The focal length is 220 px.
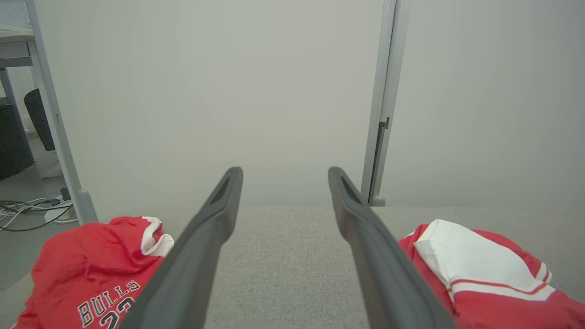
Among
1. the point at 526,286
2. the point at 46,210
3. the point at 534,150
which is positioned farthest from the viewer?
the point at 46,210

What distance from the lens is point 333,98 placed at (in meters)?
0.646

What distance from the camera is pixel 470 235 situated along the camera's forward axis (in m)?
0.272

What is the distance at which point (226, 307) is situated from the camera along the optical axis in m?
0.240

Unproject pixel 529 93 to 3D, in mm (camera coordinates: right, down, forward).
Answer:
(706, -193, 623)

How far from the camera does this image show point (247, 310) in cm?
23.7

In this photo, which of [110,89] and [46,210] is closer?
[110,89]

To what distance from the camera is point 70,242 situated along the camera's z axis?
0.249 metres

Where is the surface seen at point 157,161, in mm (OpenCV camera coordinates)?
(-440, 12, 727)

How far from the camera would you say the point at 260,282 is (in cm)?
27.2

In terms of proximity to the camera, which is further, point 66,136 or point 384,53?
point 66,136

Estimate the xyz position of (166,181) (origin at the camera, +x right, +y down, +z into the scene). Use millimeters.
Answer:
(-423, 78, 750)

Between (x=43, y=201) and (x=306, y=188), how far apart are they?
146.4 cm

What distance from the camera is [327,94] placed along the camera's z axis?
643 millimetres

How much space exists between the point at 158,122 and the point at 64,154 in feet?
1.326

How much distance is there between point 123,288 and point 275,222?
22.8 cm

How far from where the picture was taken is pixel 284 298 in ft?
0.821

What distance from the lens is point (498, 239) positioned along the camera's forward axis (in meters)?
0.282

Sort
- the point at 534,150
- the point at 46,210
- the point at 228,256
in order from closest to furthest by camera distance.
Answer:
1. the point at 228,256
2. the point at 534,150
3. the point at 46,210

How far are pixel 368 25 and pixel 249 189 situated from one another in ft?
1.960

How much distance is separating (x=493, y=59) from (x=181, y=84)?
2.940 feet

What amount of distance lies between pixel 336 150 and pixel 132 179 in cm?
69.5

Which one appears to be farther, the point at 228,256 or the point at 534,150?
the point at 534,150
